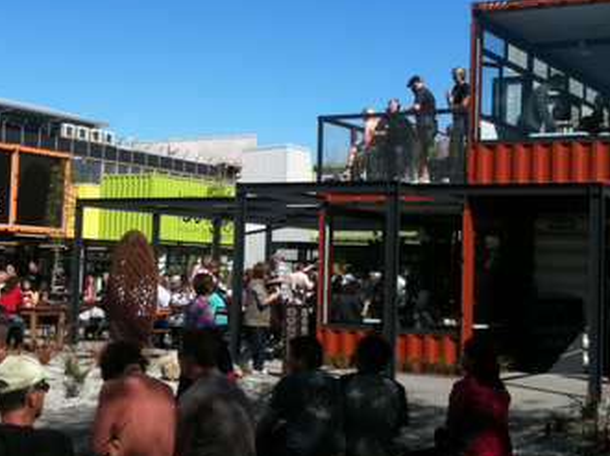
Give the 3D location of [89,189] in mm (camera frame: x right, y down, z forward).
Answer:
(-7787, -1397, 38607)

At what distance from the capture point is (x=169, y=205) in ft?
60.2

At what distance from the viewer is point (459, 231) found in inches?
715

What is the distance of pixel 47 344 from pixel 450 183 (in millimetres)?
7720

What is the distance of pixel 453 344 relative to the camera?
1641 centimetres

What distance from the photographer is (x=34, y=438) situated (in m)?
4.65

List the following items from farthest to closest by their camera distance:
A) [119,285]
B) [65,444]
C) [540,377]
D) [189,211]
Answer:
[189,211] → [540,377] → [119,285] → [65,444]

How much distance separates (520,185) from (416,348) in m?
3.10

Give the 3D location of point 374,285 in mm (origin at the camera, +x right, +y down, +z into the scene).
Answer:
(1269, 1053, 20138)

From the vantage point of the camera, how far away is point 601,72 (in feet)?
54.1

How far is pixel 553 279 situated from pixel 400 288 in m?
2.44

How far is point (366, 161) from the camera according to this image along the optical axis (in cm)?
1756

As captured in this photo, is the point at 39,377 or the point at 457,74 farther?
the point at 457,74

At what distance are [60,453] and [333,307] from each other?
13.0m

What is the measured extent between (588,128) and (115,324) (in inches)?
308

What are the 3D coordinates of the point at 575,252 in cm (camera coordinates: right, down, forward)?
(424, 37, 1740)

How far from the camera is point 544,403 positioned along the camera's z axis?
13.3m

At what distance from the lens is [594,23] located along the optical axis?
54.0 ft

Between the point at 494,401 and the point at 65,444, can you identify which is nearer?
the point at 65,444

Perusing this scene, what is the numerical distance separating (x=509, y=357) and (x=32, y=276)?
53.4 ft

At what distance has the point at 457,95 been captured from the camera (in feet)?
57.3

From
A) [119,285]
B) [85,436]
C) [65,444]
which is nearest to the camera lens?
[65,444]

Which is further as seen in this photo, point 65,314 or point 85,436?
point 65,314
